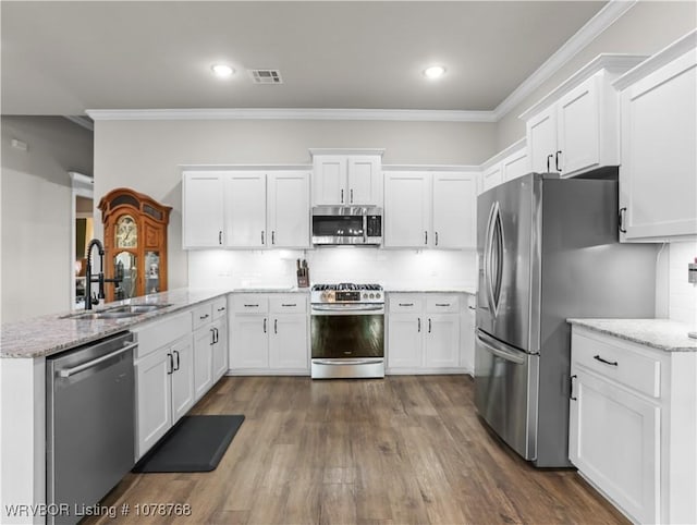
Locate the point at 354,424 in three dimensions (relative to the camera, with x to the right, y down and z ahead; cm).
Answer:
(5, 128, 304)

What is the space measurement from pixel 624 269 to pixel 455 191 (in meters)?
2.36

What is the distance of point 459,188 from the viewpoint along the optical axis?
14.7 ft

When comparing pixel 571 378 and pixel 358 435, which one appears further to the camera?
pixel 358 435

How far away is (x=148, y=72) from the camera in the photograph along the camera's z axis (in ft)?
12.3

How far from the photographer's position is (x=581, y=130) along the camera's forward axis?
246 centimetres

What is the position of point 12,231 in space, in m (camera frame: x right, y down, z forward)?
(-4.37, -0.40, 5.00)

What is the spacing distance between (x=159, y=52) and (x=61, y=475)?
331 centimetres

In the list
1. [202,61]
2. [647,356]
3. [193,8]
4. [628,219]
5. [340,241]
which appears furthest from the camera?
[340,241]

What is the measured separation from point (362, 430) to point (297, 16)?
3.17 metres

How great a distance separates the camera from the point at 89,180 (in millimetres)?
6066

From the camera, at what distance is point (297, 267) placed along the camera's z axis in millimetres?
4762

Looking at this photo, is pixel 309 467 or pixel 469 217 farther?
pixel 469 217

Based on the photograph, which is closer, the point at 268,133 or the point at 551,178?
the point at 551,178

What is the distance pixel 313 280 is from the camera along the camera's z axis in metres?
4.79

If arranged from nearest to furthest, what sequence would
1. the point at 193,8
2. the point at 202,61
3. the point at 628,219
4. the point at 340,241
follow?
the point at 628,219
the point at 193,8
the point at 202,61
the point at 340,241

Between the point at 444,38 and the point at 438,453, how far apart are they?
318 centimetres

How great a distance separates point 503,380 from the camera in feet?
8.71

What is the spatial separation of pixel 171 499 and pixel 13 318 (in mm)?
4593

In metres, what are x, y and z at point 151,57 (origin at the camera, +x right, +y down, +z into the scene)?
(-1.78, -1.86, 3.47)

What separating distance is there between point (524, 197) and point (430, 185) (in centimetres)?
210

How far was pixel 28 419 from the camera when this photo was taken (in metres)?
1.53

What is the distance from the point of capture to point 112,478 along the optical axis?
2.01 metres
